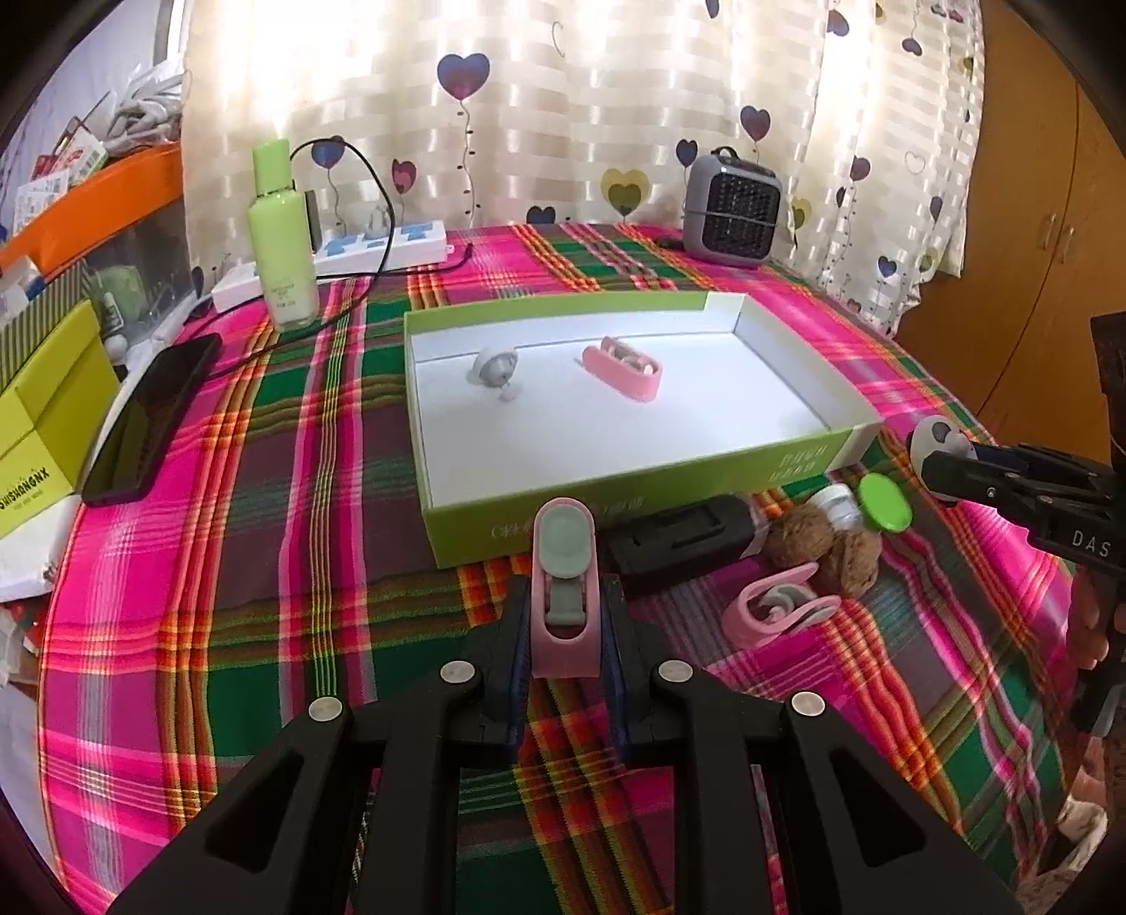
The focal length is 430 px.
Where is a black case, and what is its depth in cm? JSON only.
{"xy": [680, 543], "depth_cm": 15.0}
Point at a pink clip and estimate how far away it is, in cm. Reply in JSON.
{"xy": [623, 367], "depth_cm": 23.0}
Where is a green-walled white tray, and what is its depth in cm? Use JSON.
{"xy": [810, 462], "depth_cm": 19.1}
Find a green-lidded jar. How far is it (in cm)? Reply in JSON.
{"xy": [880, 504], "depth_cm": 15.9}
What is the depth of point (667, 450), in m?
0.211
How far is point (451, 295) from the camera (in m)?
0.313
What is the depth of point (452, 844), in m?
0.047
